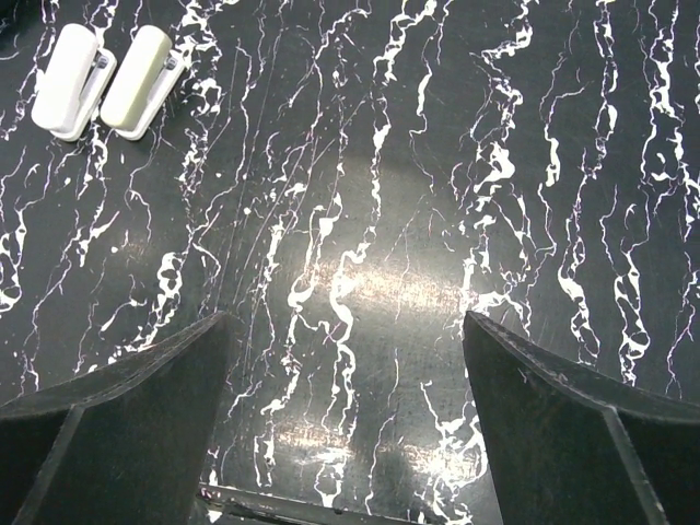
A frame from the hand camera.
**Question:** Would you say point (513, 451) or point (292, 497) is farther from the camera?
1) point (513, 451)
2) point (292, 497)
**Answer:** 2)

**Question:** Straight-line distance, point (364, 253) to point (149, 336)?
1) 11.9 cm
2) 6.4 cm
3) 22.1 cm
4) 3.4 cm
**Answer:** 3)

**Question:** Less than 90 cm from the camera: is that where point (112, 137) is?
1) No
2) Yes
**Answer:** 2)

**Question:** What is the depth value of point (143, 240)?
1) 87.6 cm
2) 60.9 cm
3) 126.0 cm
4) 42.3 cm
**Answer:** 4)

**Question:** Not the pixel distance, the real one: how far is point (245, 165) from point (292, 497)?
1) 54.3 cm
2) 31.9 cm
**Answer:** 2)

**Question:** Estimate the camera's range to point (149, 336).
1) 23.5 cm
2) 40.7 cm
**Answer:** 2)

